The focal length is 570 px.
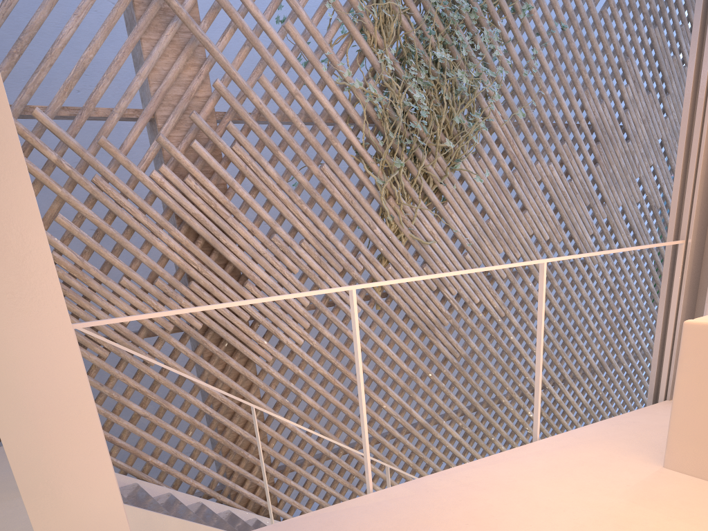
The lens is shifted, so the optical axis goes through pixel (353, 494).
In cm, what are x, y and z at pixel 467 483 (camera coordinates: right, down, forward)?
(28, -3, 141)

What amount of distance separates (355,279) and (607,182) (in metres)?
2.07

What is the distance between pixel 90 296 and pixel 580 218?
299cm

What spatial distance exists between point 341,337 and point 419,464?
150cm

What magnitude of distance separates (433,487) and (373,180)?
11.7 feet

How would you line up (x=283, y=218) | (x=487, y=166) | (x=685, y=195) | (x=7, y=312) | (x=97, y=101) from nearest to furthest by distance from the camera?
(x=7, y=312) → (x=685, y=195) → (x=97, y=101) → (x=283, y=218) → (x=487, y=166)

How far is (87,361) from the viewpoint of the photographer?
11.9 feet

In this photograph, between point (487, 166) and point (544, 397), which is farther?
point (544, 397)

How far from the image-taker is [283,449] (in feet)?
9.45

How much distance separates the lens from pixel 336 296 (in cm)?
273

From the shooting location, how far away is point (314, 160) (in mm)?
2545

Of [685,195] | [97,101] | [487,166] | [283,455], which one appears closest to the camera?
[685,195]

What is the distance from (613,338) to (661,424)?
297cm

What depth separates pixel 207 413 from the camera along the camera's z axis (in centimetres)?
253

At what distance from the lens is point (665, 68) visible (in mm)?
3631

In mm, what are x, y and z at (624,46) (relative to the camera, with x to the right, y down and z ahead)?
(1614, -2669, 3393)

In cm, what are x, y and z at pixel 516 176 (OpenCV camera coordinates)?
(91, -177, 318)

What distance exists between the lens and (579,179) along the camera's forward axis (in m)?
3.48

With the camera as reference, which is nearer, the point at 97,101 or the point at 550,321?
the point at 97,101

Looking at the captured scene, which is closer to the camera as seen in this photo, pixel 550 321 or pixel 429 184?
pixel 429 184

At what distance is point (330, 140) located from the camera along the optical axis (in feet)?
8.21

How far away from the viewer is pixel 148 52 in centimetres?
209

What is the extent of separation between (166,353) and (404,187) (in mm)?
1920
